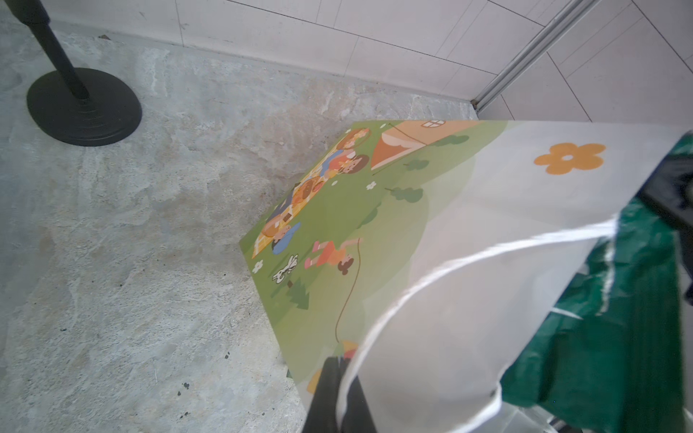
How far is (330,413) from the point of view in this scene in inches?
2.56

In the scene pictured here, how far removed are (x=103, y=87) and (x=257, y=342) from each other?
1.266 ft

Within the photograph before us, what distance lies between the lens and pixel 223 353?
0.286 m

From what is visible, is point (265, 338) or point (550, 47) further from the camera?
point (550, 47)

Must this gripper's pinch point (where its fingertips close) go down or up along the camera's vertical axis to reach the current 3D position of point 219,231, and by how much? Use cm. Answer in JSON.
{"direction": "up", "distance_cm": 4.1}

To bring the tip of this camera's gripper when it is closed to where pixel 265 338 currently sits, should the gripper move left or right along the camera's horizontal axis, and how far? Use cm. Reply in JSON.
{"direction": "left", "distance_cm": 9.2}

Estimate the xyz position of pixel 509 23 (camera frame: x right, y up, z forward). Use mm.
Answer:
(394, 431, 555)

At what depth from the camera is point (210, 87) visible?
1.338 feet

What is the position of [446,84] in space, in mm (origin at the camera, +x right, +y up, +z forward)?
(299, 361, 668)

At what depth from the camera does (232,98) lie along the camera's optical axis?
1.367 ft

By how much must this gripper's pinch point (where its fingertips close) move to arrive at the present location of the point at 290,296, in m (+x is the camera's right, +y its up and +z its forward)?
(-0.040, -0.006, 0.107)

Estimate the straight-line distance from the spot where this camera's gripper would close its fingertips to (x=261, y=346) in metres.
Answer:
0.245

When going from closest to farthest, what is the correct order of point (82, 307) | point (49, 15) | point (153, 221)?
point (82, 307), point (153, 221), point (49, 15)

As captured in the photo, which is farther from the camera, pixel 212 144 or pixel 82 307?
pixel 212 144

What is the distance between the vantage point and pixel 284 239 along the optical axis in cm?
26.5

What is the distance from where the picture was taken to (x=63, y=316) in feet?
0.818

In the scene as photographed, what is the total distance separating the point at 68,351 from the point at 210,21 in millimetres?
484

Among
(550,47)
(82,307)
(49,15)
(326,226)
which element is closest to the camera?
(326,226)

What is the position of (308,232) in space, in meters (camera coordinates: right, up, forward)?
(-0.031, -0.008, 0.246)

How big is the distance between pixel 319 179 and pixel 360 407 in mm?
263

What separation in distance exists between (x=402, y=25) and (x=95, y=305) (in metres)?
0.659

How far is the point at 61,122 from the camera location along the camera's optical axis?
0.995ft

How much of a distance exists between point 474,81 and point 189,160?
2.447ft

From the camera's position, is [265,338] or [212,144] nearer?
[265,338]

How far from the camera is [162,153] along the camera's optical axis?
34.2 centimetres

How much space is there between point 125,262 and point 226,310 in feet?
0.416

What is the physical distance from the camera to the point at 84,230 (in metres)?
0.281
